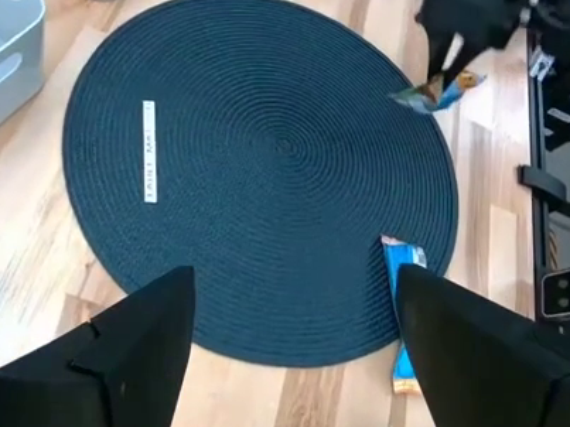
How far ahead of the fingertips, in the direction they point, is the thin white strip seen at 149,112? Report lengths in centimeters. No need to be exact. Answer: 31 centimeters
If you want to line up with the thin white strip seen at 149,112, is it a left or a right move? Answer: Left
